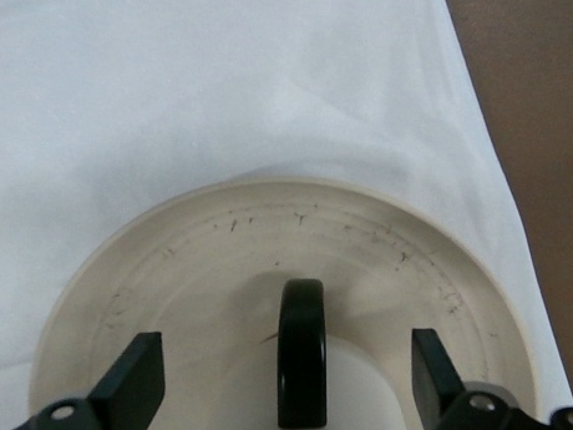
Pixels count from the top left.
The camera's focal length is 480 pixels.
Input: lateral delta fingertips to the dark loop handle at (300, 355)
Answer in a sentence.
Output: The sideways correction needed to align the end effector with the dark loop handle at (300, 355) is 4 millimetres to the right.
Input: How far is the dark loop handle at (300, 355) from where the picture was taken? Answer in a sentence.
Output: The picture puts the dark loop handle at (300, 355) at a depth of 164 millimetres.
